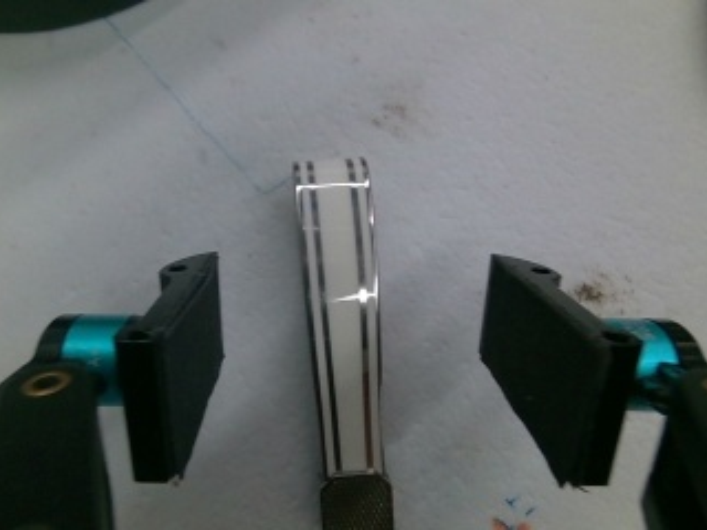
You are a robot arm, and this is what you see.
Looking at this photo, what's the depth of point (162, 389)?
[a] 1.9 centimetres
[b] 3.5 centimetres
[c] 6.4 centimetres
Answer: [c]
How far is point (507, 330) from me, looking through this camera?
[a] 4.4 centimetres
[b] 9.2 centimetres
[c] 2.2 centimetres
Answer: [b]
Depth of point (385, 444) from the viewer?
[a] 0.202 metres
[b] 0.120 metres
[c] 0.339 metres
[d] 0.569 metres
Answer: [b]
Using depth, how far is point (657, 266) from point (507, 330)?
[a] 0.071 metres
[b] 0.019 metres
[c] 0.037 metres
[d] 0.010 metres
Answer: [a]
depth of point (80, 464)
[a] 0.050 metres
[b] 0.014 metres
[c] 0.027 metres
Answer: [a]
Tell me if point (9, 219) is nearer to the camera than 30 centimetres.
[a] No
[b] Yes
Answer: [b]
